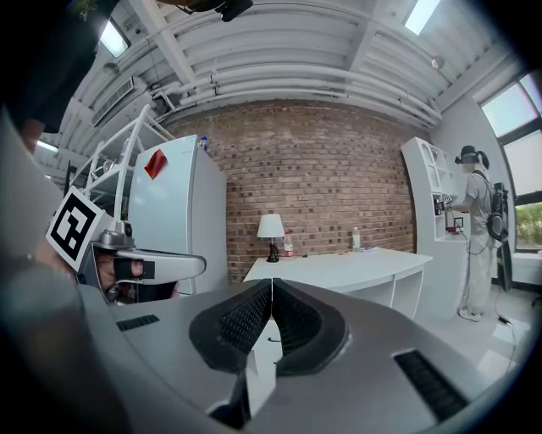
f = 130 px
Prompt: Could you estimate how far point (182, 173) is from the camera? Roughly is fine.
Response: About 0.56 meters.

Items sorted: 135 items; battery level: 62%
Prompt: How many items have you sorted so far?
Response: 135 items

Prompt: closer to camera: point (215, 222) or point (223, 136)?
Response: Point (215, 222).

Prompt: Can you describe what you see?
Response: I see a room with a white desk against a brick wall, a lamp on the desk, a white fridge-like cabinet to the left, and a person wearing a headset on the right, with black gripper fingers in front.

Prompt: What is the direct line distance between point (182, 173) and point (223, 136)? Roughly is fine.
Response: About 0.95 meters.

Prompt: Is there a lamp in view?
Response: Yes, there is a lamp with a white shade on the desk.

Prompt: how much further back is point (290, 162) compared to the desk at (339, 266)
Roughly is fine.
Response: About 0.45 meters.

